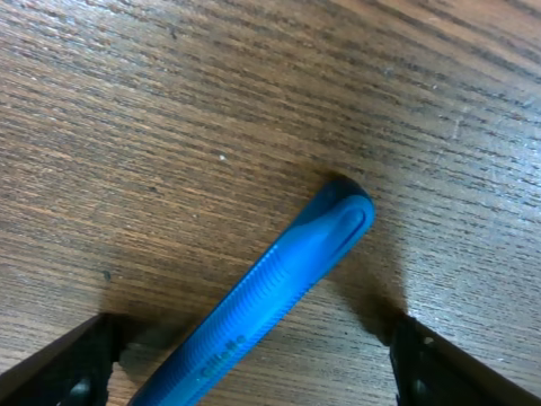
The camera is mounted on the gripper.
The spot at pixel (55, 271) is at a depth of eighty-six millimetres.
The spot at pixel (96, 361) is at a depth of eighty-two millimetres.
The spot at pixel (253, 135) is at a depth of seventy-three millimetres.
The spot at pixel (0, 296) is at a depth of eighty-nine millimetres.
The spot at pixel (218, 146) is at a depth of seventy-three millimetres.
